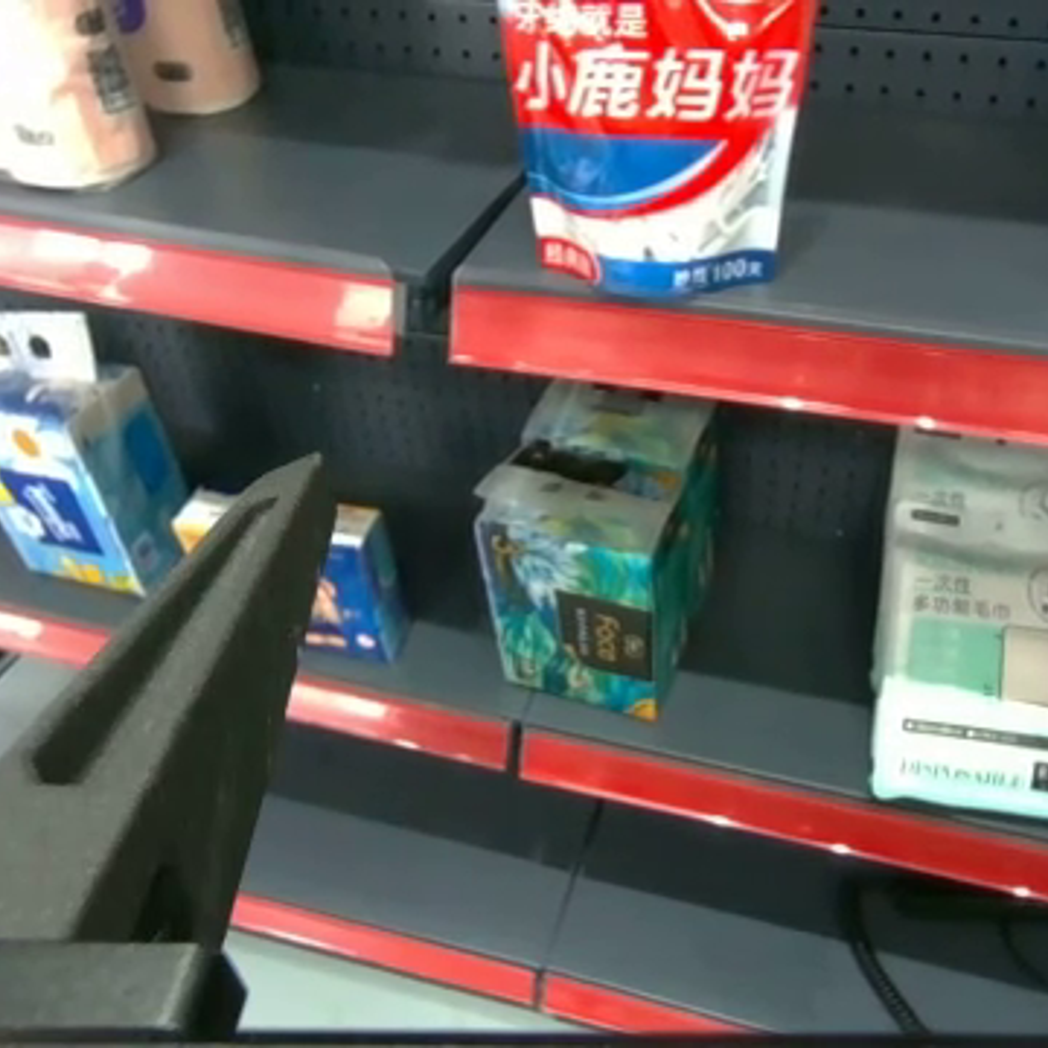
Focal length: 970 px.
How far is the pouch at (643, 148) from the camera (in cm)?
46.9
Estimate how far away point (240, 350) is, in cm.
89.5
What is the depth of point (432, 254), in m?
0.506
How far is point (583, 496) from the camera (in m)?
0.660
